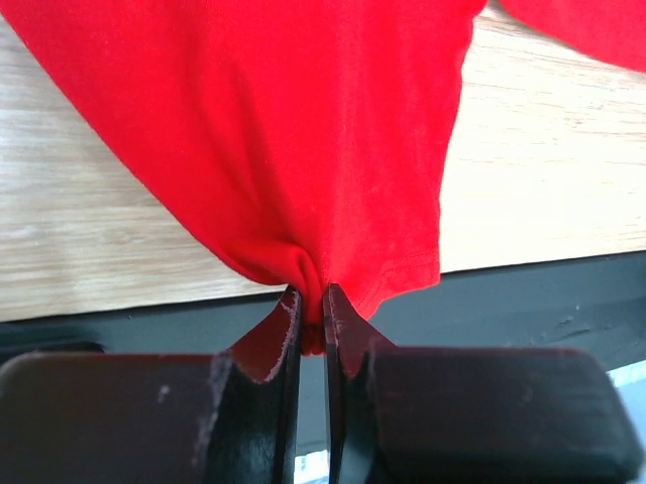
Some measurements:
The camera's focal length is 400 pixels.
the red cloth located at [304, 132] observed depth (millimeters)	153
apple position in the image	Can't see any apple
